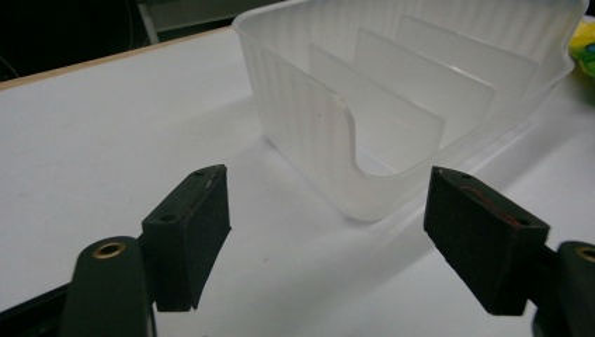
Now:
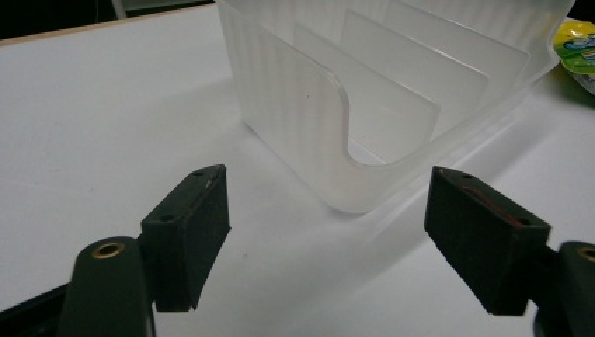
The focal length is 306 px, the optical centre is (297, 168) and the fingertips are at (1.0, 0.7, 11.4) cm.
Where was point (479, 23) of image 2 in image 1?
[490, 33]
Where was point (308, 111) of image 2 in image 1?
[319, 128]
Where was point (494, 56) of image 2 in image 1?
[505, 66]
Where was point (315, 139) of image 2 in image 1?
[327, 153]
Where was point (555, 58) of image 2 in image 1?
[569, 65]
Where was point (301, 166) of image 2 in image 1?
[316, 177]
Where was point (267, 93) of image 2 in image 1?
[284, 111]
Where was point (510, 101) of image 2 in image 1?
[522, 110]
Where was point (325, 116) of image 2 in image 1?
[334, 132]
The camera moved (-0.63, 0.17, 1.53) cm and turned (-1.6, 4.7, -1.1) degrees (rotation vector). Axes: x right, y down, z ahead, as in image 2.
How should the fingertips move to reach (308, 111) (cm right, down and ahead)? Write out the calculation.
Match in image 1: (319, 128)
Lens distortion: small
Without the rotation = (319, 128) rotated by (1.6, -4.7, 1.1) degrees = (295, 120)
Shift in x = 295 - 308 = -13 px
Pixels from centre = 295 - 297 = -2 px
Depth = (focal length * move right - pixels from centre * move ahead) / shift = (306 * (-0.63) - (-2) * 1.53) / (-13) = (-192.78 - (-3.06)) / (-13) = -189.72 / (-13) = 14.6 cm
Right of the camera = (x - centre x) * depth / focal length = (308 - 297) * 14.6 / 306 = 0.5 cm
Down from the camera = (y - centre y) * depth / focal length = (111 - 168) * 14.6 / 306 = -2.7 cm
Offset = (right, down, depth) - fingertips = (0.5, -2.7, 14.6) - (1.0, 0.7, 11.4) = (-0.5, -3.4, 3.2) cm
Is that point where the fingertips would close? no
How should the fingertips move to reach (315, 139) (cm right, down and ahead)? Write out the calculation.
Match in image 1: (327, 153)
Lens distortion: small
Without the rotation = (327, 153) rotated by (1.6, -4.7, 1.1) degrees = (302, 145)
Shift in x = 302 - 315 = -13 px
Pixels from centre = 302 - 297 = 5 px
Depth = (focal length * move right - pixels from centre * move ahead) / shift = (306 * (-0.63) - 5 * 1.53) / (-13) = (-192.78 - 7.65) / (-13) = -200.43 / (-13) = 15.4 cm
Right of the camera = (x - centre x) * depth / focal length = (315 - 297) * 15.4 / 306 = 0.9 cm
Down from the camera = (y - centre y) * depth / focal length = (139 - 168) * 15.4 / 306 = -1.5 cm
Offset = (right, down, depth) - fingertips = (0.9, -1.5, 15.4) - (1.0, 0.7, 11.4) = (-0.1, -2.2, 4.0) cm
Is that point where the fingertips would close? no
